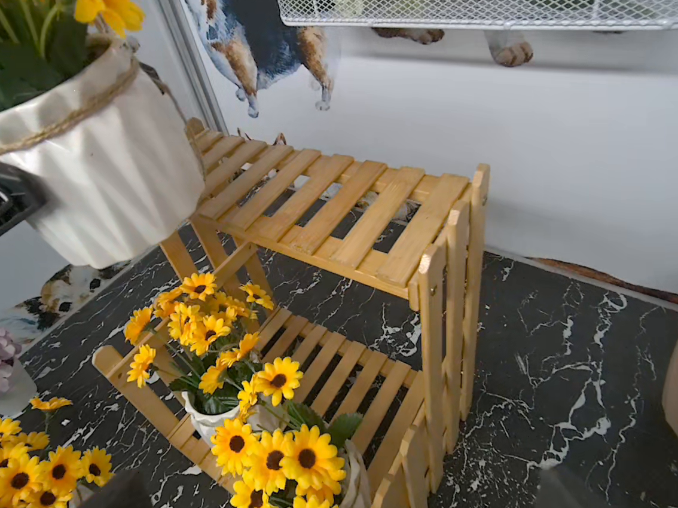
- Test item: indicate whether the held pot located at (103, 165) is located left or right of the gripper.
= left
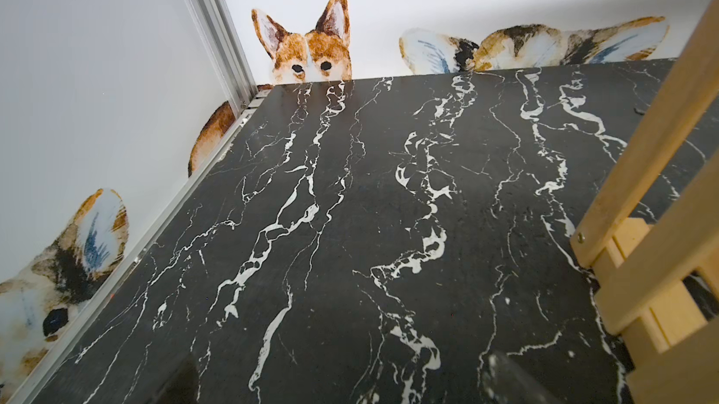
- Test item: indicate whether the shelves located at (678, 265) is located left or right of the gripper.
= right
